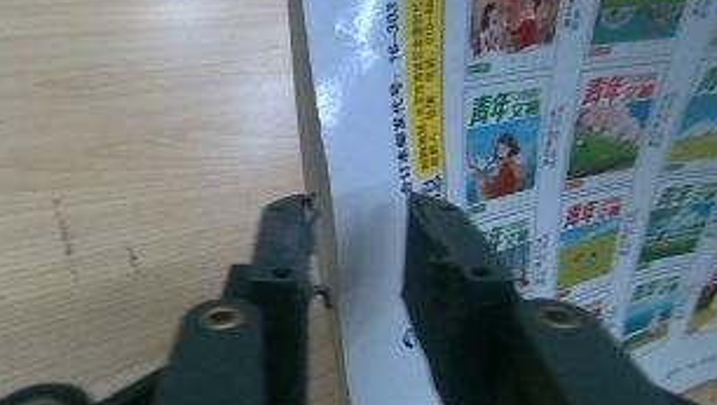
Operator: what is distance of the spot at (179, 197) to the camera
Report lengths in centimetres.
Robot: Maybe 21.1 cm.
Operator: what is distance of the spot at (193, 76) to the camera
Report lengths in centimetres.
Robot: Maybe 27.6 cm.
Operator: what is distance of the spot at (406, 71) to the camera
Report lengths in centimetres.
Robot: Maybe 9.8 cm.
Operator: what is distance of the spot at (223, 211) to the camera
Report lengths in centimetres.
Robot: Maybe 21.4 cm.
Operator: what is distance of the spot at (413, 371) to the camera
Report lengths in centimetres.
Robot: Maybe 12.0 cm.
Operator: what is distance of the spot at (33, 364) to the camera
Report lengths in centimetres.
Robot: Maybe 14.6 cm.
